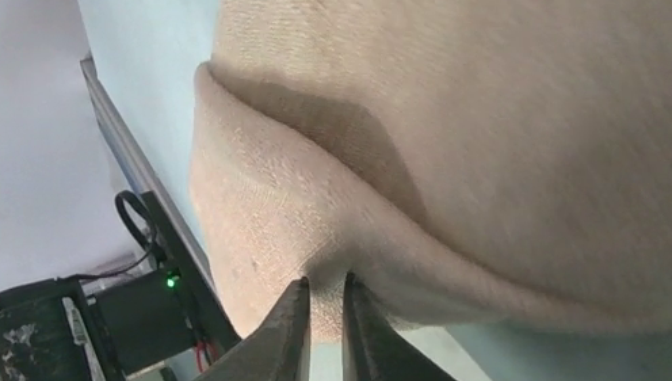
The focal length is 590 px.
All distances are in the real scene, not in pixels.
[INFO] the spot at pixel 54,6 distance from the spot at pixel 642,216: 23.2 in
[INFO] range to the spot at pixel 667,351: 3.3 in
[INFO] the spot at pixel 583,18 camera range: 3.1 in
[INFO] camera depth of the spot at pixel 642,216: 3.1 in
[INFO] camera-to-spot at pixel 54,6 distance: 21.7 in
[INFO] line length the spot at pixel 516,370 to the spot at pixel 506,113: 2.1 in
[INFO] farther item, the spot at pixel 506,113 vs the spot at pixel 516,370: The spot at pixel 516,370
